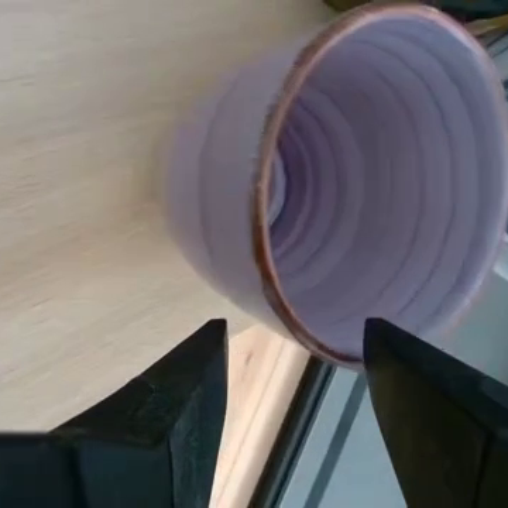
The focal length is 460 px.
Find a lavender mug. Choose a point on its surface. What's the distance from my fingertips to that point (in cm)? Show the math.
Where the fingertips would meet: pixel (302, 335), depth ~ 10.9 cm
Lavender mug: pixel (340, 164), depth ~ 16.5 cm
Forward = object depth - fingertip depth = 16.5 - 10.9 = 5.6 cm
Right of the fingertips ~ 1.9 cm
Down from the fingertips ~ -5.2 cm
Total distance = sqrt(forward**2 + right**2 + down**2) = sqrt(5.6**2 + 1.9**2 + (-5.2)**2) = 7.9 cm
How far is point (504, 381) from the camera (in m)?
2.152
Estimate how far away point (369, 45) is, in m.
0.121
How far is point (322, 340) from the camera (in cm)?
11.2
